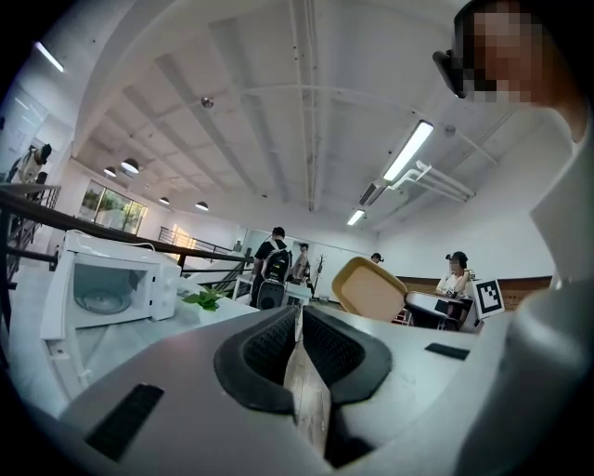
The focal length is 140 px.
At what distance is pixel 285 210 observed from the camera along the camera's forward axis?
5.876 meters

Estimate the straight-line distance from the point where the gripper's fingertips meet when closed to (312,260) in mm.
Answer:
5390

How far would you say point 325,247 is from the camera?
546.5cm

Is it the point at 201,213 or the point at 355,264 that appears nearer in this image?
the point at 355,264

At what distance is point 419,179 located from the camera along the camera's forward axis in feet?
6.154

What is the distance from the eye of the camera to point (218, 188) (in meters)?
5.894

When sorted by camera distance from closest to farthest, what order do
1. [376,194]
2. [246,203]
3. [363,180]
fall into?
[376,194]
[363,180]
[246,203]

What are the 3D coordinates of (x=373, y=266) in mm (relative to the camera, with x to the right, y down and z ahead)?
(168, 68, 292)

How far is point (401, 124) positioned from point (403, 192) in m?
1.329

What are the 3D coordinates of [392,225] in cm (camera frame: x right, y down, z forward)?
(338.7, -40.1, 456.6)

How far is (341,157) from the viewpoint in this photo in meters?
2.724

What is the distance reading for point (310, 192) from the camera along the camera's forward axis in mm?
4508

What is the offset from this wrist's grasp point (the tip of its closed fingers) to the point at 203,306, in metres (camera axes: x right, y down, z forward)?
(-0.447, 0.268, 0.423)

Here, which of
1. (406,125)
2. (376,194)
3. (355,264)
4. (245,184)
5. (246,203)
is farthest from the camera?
(246,203)

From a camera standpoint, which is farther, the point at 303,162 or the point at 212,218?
the point at 212,218

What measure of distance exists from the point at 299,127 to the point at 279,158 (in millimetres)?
1213

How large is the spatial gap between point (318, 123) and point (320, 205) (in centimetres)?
348.1

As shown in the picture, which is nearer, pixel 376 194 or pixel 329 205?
pixel 376 194

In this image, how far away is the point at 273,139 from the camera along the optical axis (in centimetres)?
286.4

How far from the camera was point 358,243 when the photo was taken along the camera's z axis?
540.2 centimetres

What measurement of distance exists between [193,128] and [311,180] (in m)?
3.610

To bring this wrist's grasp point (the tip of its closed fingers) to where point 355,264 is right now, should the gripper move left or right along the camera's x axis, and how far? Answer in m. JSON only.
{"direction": "right", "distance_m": 0.131}

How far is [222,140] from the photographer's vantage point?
3131 millimetres

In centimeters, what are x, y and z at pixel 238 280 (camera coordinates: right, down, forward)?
(-94.5, 68.9, 204.6)

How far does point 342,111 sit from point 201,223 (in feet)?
22.048

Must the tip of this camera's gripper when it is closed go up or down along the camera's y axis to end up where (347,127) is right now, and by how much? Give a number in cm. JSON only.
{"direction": "up", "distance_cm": 191.4}

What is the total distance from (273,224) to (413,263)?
16.803 ft
